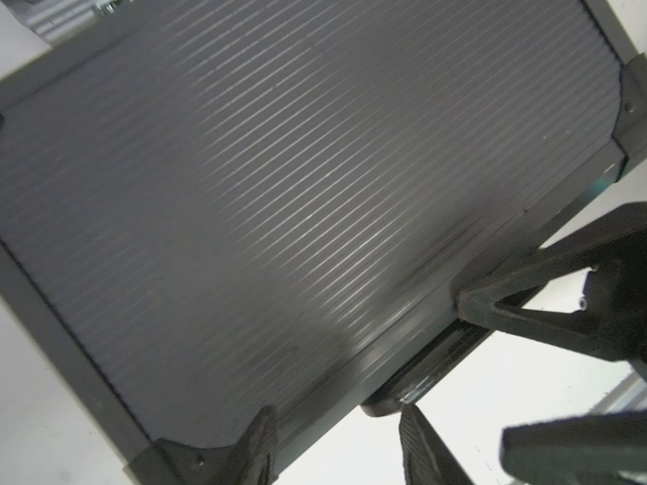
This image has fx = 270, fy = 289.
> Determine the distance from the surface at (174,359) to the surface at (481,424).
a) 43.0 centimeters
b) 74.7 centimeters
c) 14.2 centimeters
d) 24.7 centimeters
d) 24.7 centimeters
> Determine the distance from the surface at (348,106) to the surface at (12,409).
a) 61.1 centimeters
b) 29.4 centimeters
b) 29.4 centimeters
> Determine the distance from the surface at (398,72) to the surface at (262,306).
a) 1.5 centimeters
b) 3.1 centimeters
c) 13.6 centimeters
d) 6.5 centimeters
c) 13.6 centimeters
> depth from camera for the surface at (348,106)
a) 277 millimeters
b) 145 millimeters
b) 145 millimeters
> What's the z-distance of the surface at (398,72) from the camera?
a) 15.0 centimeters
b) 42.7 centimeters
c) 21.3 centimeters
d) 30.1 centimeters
a) 15.0 centimeters
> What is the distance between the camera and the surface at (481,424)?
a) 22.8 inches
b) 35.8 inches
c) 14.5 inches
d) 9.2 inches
d) 9.2 inches
